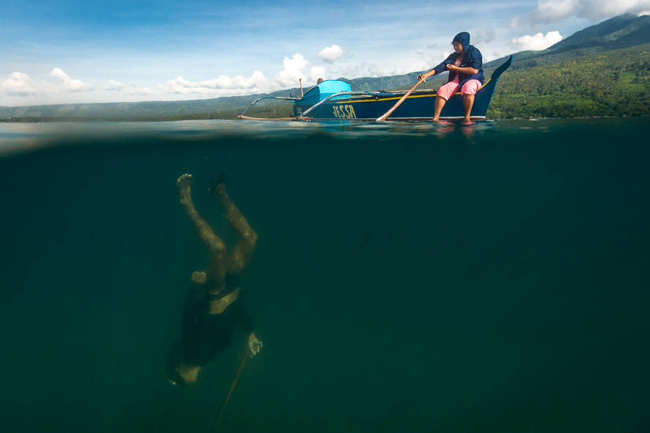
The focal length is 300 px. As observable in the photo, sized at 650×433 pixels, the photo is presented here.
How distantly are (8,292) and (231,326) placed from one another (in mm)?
11868

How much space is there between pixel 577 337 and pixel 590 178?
28.4ft

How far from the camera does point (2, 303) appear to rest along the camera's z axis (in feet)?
42.9

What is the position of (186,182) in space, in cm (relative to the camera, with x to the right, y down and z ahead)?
(-341, -84, 725)

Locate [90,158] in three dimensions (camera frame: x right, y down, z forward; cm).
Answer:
(-744, -183, 938)

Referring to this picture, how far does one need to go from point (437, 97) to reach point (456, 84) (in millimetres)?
704

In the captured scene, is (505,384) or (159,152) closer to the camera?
(505,384)

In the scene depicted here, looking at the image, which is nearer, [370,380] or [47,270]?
[370,380]

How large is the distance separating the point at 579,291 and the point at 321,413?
34.5 feet

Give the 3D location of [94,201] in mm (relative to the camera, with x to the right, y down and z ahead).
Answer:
(-9746, -628, 12469)

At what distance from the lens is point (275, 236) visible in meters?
19.8

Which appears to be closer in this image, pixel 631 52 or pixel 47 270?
pixel 47 270

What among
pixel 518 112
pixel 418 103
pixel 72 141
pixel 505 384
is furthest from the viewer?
pixel 518 112

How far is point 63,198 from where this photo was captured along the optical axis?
1210 centimetres

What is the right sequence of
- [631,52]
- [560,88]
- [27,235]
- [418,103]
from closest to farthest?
1. [418,103]
2. [27,235]
3. [560,88]
4. [631,52]

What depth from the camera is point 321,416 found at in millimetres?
7090

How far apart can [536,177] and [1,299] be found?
79.5 feet

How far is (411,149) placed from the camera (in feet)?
35.6

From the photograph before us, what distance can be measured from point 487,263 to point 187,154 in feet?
42.2

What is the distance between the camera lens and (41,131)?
27.9 ft

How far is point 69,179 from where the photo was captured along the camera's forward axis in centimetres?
1072

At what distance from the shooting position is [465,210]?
620 inches

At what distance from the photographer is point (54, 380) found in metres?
8.36
